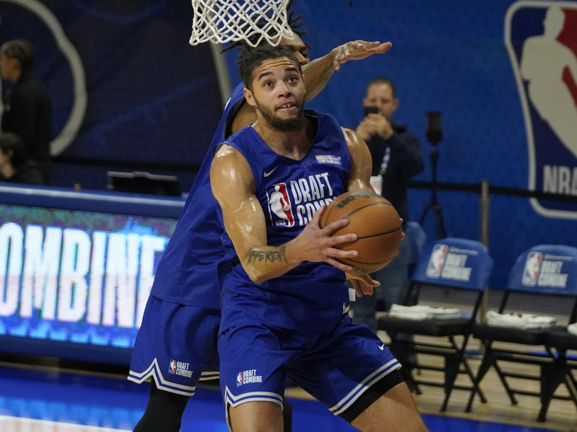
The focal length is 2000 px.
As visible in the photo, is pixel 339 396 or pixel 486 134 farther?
pixel 486 134

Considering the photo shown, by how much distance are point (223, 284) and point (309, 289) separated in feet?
1.78

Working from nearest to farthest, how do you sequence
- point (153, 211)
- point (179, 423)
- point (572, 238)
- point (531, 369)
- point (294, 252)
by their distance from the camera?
point (294, 252) < point (179, 423) < point (153, 211) < point (531, 369) < point (572, 238)

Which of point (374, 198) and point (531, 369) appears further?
point (531, 369)

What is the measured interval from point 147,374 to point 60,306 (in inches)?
222

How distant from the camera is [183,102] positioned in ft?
85.5

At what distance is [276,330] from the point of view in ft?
26.0

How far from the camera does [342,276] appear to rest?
8178mm

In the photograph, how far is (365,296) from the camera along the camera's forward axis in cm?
1500

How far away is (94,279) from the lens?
1431cm

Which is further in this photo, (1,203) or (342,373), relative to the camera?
(1,203)

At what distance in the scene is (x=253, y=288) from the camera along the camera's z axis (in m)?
8.02

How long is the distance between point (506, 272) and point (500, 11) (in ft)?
10.1

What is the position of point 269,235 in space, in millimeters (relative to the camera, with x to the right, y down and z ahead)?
(-78, 79, 8009)

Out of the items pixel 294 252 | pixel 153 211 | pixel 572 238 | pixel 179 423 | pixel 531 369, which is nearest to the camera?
pixel 294 252

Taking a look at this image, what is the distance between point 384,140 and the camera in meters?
15.6

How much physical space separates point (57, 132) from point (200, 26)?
17.6m

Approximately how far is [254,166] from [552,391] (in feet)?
19.9

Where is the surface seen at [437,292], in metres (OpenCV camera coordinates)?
(1.82, 0.94, 24.35)

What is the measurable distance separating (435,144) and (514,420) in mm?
9049

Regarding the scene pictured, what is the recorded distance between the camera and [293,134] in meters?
8.20

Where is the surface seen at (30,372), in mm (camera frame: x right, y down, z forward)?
(-1949, 1181, 15084)

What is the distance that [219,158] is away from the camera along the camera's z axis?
316 inches
